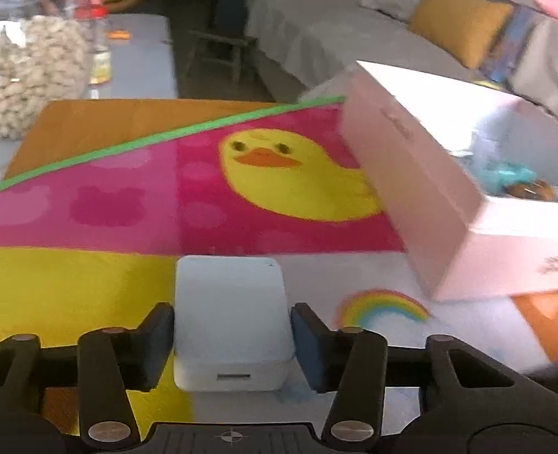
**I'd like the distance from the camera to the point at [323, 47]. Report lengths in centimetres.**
106.8 centimetres.

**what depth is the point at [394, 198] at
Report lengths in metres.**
0.257 metres.

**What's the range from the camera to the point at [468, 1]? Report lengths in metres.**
1.117 metres.

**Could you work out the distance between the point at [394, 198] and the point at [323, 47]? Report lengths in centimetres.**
94.4 centimetres.

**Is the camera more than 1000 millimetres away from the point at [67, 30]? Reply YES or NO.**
NO.

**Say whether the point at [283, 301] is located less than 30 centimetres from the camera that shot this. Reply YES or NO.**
YES.

